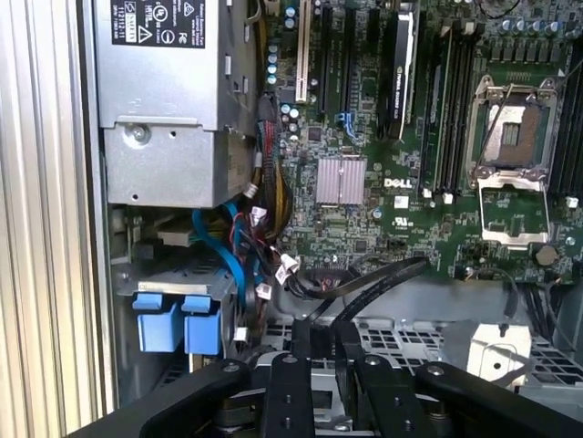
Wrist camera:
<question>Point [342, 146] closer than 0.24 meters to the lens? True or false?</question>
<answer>false</answer>
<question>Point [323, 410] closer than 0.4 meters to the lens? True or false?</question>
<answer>true</answer>
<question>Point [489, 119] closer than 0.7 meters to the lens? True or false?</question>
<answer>true</answer>
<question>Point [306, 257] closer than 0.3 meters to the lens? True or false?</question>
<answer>false</answer>
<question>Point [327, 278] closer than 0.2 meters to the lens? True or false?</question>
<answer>false</answer>
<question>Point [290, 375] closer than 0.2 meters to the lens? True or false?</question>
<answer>true</answer>
